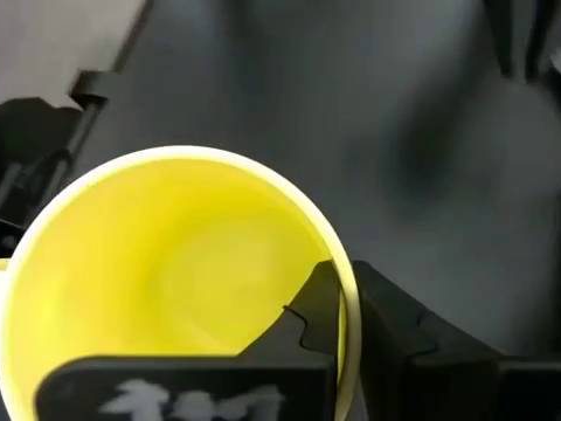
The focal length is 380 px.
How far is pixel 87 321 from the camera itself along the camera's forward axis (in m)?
0.117

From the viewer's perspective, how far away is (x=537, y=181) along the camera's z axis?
263 mm

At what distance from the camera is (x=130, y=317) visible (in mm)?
131

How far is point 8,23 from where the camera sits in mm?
1330

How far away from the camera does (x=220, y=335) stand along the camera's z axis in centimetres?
14.6

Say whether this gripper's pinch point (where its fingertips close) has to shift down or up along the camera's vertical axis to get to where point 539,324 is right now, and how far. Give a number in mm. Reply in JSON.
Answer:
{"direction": "down", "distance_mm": 55}

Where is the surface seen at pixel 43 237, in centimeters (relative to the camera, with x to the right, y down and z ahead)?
(-5.9, 0.7, 9.8)

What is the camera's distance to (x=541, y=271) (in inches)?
9.53

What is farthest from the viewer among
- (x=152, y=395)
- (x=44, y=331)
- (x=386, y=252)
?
(x=386, y=252)

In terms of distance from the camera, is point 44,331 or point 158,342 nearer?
point 44,331

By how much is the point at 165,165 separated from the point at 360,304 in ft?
0.193

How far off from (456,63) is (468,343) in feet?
1.009

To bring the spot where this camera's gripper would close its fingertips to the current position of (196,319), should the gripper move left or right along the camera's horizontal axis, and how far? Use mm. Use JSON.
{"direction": "left", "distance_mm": 49}

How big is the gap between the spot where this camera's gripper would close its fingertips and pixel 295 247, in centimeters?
2.9

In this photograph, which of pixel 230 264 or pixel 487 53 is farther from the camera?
pixel 487 53

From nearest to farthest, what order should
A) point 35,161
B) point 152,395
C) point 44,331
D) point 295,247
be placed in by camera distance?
1. point 152,395
2. point 44,331
3. point 295,247
4. point 35,161

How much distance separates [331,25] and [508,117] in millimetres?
169

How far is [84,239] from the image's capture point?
10.9 cm

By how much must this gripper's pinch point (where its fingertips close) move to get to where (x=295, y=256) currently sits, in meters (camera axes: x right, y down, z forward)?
(-0.012, -0.003, 0.027)

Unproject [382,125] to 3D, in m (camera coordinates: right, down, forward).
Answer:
(0.081, -0.067, 0.293)

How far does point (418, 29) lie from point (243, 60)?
0.155 metres

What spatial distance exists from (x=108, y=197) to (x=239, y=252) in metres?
0.051

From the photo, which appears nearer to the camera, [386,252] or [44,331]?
[44,331]

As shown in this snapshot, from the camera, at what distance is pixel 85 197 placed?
0.098m

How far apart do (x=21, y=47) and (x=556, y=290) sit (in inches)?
62.37

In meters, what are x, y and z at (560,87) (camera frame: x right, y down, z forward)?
(0.224, -0.099, 0.287)

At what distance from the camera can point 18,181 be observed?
28.0 centimetres
